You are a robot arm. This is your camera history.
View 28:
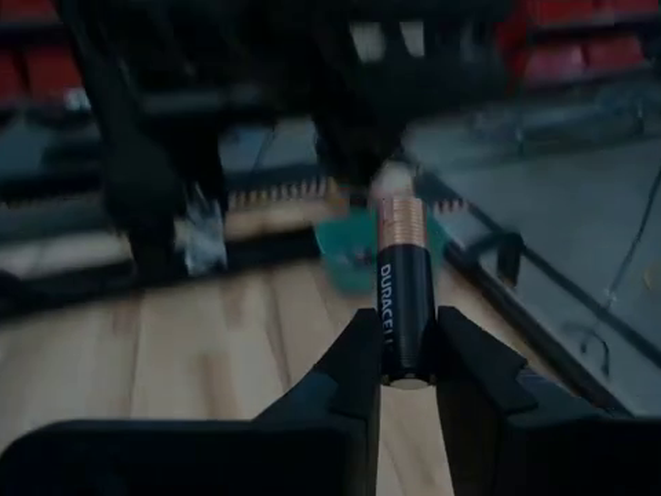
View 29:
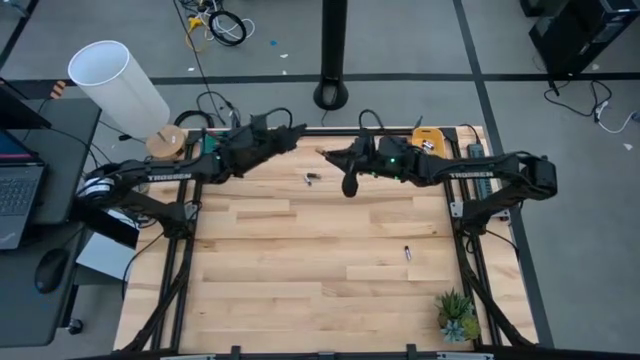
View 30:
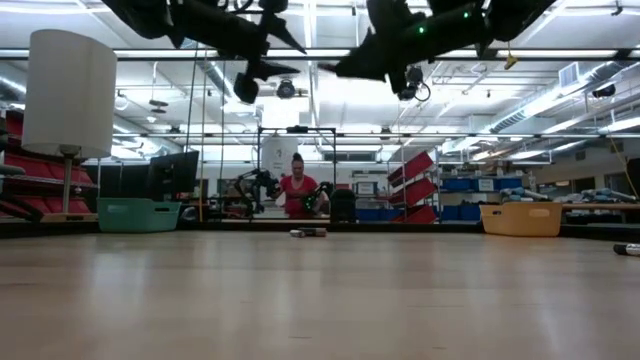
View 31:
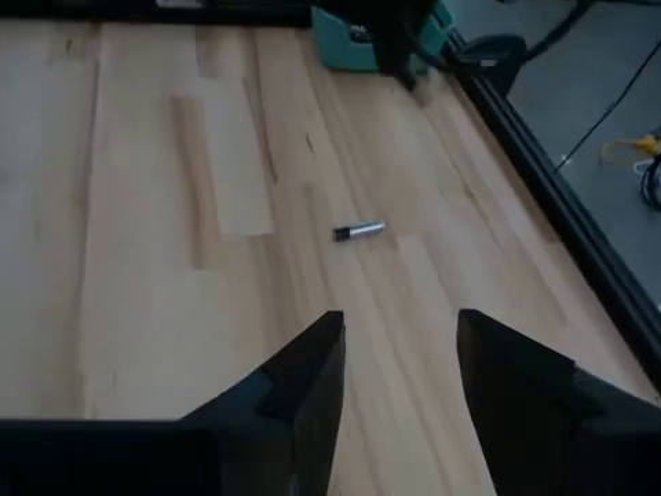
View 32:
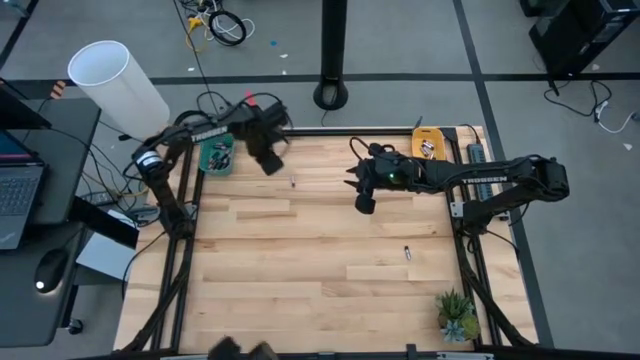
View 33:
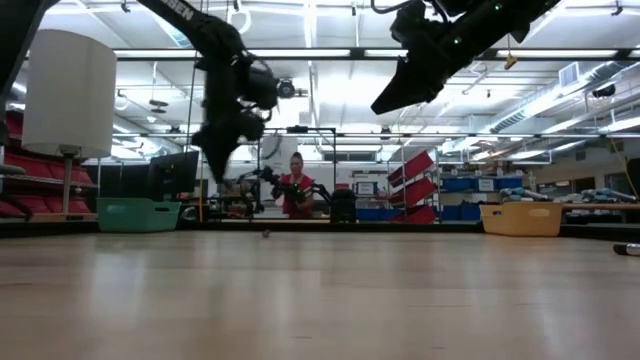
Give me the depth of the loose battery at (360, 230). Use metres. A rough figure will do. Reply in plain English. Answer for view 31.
The z-distance from the camera to the loose battery at (360, 230) is 0.36 metres.
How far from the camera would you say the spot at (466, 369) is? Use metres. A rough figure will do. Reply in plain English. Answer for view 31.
Measured from the camera, the spot at (466, 369) is 0.10 metres away.
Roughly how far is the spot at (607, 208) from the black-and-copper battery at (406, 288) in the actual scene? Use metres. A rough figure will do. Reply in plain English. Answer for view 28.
Measured in 3D, the distance from the spot at (607, 208) to the black-and-copper battery at (406, 288) is 2.75 metres.
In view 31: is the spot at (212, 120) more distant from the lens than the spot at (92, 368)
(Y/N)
Y
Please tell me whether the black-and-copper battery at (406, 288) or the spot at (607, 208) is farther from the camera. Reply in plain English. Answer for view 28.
Given the black-and-copper battery at (406, 288) and the spot at (607, 208), the farther one from the lens is the spot at (607, 208).
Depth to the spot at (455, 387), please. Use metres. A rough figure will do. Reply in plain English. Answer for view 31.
The image puts the spot at (455, 387) at a depth of 0.30 metres.
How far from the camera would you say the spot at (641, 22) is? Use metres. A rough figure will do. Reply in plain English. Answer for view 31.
The range from the camera to the spot at (641, 22) is 2.82 metres.
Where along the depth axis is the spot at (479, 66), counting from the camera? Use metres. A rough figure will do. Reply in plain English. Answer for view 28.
The estimated depth of the spot at (479, 66) from the camera is 0.17 metres.
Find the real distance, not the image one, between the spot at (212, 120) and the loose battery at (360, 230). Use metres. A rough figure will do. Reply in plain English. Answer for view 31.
From the spot at (212, 120) to the loose battery at (360, 230) it is 0.18 metres.
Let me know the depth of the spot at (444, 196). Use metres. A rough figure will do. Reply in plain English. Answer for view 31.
The spot at (444, 196) appears at a camera distance of 0.41 metres.
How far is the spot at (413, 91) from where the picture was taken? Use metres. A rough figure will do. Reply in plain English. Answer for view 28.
The distance between the camera and the spot at (413, 91) comes out to 0.18 metres.
